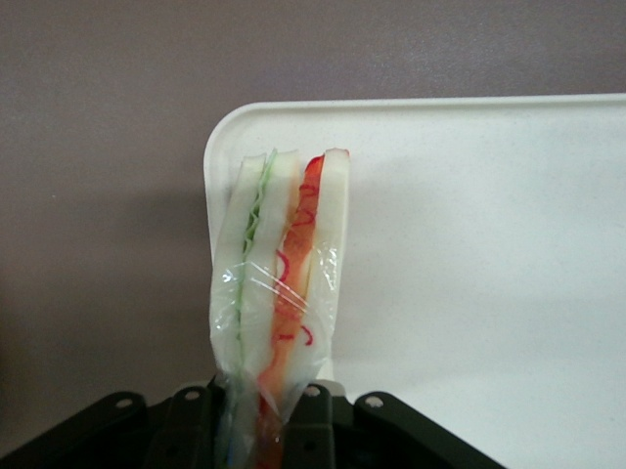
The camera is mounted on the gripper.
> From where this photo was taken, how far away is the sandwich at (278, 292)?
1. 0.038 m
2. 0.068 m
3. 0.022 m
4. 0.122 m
4. 0.122 m
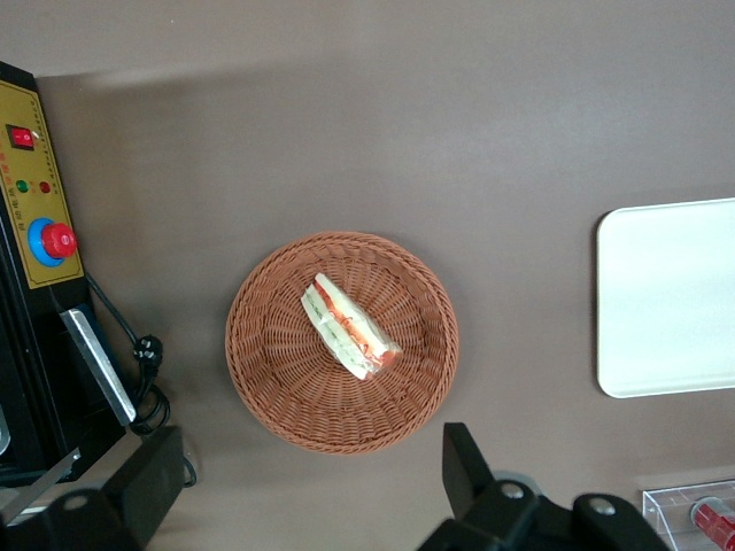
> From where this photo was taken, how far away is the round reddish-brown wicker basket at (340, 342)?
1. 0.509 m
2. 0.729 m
1. 0.509 m
